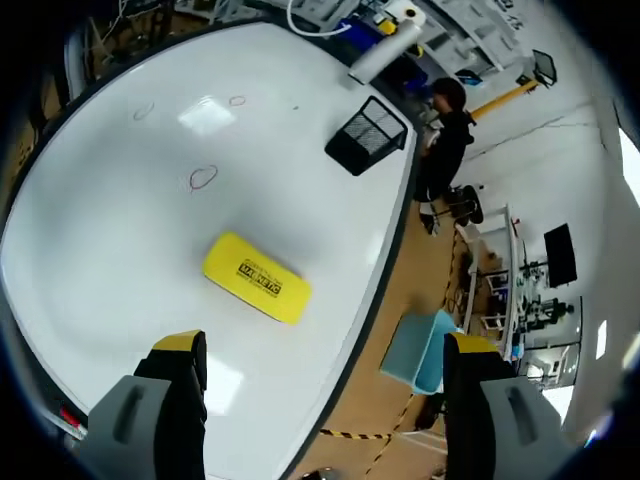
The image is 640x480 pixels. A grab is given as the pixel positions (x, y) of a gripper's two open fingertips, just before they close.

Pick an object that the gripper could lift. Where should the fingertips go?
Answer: [[238, 310], [271, 253]]

